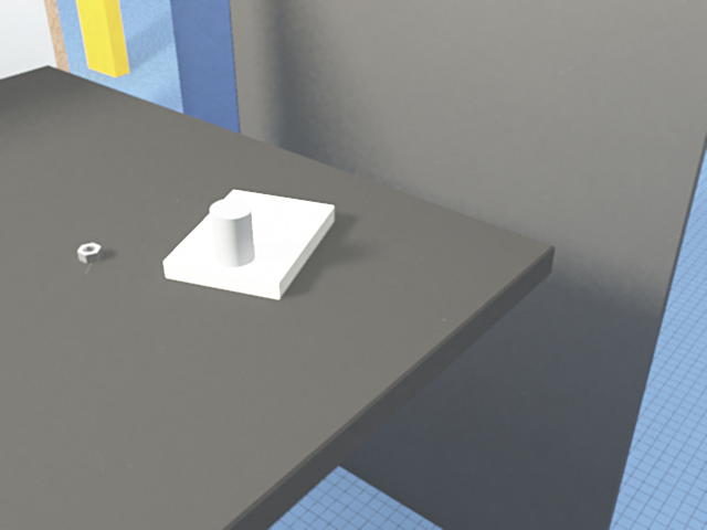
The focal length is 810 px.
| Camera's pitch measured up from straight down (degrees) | 57 |
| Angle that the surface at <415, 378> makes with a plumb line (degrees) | 0 |
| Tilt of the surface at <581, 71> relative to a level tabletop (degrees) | 90 |
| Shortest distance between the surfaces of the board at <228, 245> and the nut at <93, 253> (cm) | 6 |
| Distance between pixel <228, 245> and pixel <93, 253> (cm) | 12 |
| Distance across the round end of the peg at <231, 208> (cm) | 3 |
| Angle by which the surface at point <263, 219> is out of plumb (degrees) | 90 |
